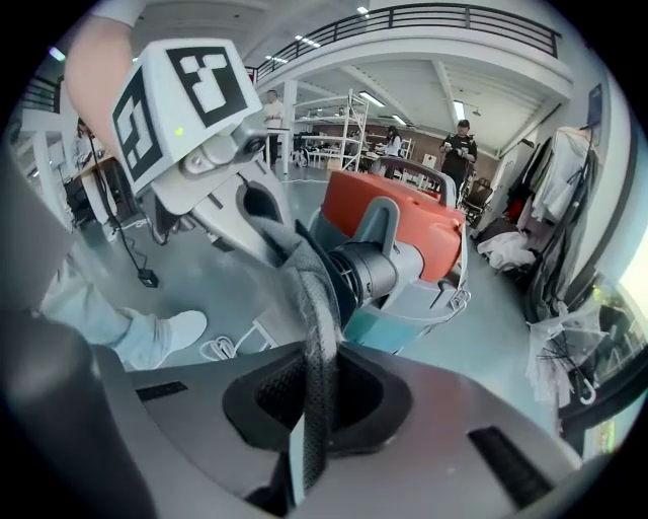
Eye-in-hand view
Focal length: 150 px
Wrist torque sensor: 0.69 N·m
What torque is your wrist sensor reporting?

The wrist torque sensor reads 0.69 N·m.

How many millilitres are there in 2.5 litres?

2500 millilitres

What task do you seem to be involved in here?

Handling something beside a floor-standing machine

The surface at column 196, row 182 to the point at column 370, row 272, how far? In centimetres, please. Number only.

15.3

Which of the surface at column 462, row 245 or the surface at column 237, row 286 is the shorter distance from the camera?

surface at column 462, row 245

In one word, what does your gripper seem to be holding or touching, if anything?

Fabric

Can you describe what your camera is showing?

A fisheye view of a large indoor workspace shows an orange and grey machine on the floor, a device with black and white markers beside it, clothes hanging on the right and people in the background.

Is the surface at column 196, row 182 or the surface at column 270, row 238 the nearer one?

surface at column 196, row 182

